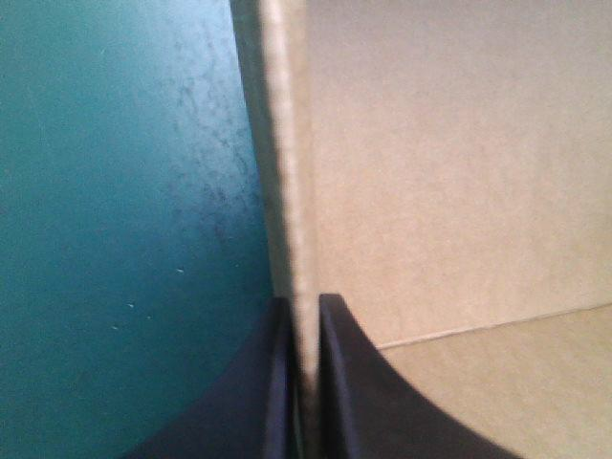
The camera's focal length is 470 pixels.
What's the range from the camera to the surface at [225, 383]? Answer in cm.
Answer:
7.8 centimeters
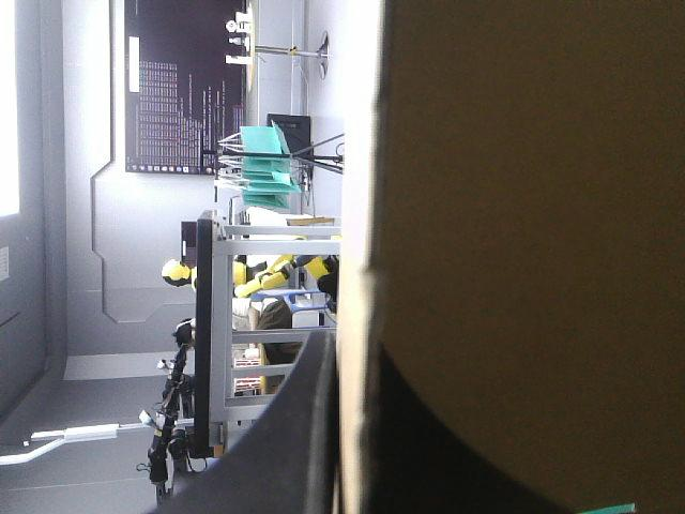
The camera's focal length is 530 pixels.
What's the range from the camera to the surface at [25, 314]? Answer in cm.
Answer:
522.2 centimeters
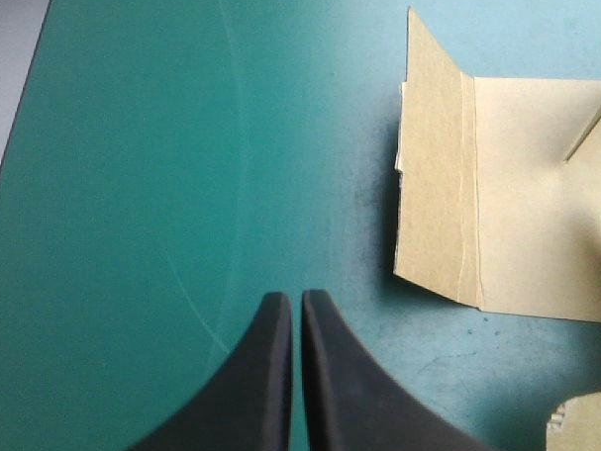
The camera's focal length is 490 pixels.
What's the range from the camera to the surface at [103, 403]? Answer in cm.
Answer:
32.5 centimeters
